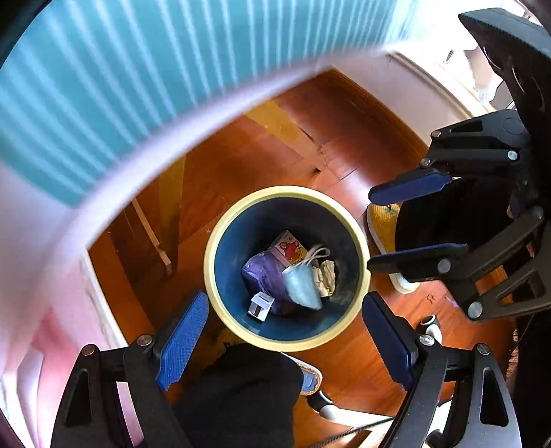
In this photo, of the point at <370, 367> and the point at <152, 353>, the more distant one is the point at <370, 367>.
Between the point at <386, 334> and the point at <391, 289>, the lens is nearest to the point at <386, 334>.
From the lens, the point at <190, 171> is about 24 inches away.
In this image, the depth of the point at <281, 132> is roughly 13 inches.
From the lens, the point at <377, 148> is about 26 inches away.
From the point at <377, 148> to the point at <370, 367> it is 26 inches.
